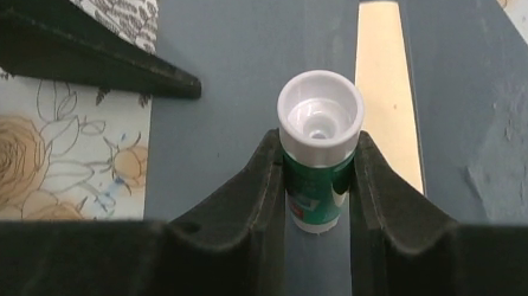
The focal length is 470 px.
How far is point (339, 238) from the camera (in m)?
0.07
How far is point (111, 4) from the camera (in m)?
0.21
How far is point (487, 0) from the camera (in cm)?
19.0
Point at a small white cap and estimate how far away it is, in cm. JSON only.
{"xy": [321, 109], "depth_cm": 10.7}
